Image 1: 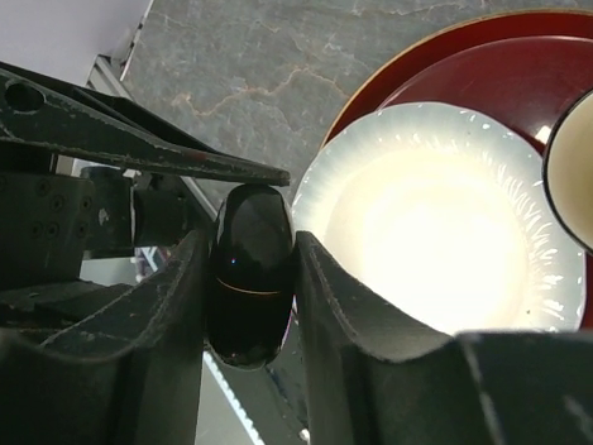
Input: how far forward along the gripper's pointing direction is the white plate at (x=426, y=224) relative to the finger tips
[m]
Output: 0.116
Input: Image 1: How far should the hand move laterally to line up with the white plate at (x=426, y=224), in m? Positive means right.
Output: 0.121
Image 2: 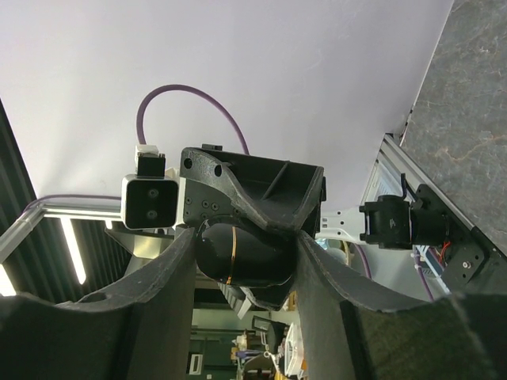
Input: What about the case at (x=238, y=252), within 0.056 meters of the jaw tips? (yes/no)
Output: yes
